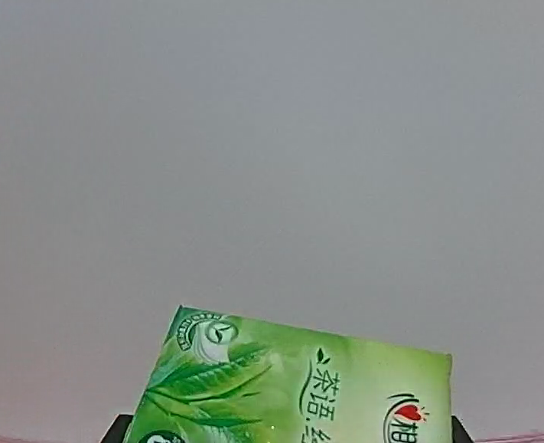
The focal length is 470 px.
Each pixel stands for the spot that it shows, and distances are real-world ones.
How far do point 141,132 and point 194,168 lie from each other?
65mm

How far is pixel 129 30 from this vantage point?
40.0 centimetres

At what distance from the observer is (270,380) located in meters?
0.100

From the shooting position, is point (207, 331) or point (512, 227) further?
point (512, 227)

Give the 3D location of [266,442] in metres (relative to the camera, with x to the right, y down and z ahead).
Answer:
(-0.001, 0.045, 0.089)

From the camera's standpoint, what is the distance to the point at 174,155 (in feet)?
1.362

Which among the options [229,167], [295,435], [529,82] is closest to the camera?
[295,435]

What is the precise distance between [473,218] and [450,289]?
0.201 feet

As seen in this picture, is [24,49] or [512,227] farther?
[24,49]

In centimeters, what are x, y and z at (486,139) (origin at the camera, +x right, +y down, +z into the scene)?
(16.3, -6.7, 33.2)

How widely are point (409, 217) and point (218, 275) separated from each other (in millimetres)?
176

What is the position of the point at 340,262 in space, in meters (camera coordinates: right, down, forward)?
(0.057, 0.033, 0.384)

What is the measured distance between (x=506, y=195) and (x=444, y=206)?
0.168 feet

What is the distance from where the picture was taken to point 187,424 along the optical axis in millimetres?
92

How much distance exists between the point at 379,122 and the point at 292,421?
30.0 cm

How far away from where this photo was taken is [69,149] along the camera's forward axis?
0.449m

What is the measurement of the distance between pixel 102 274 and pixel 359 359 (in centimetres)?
40.2

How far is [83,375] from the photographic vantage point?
19.14 inches

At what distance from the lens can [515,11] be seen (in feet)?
0.992

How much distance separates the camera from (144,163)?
42.5cm

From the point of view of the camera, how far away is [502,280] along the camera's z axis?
344 millimetres

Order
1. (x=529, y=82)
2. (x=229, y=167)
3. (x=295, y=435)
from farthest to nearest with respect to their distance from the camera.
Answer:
(x=229, y=167)
(x=529, y=82)
(x=295, y=435)

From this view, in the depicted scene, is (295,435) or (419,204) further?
(419,204)
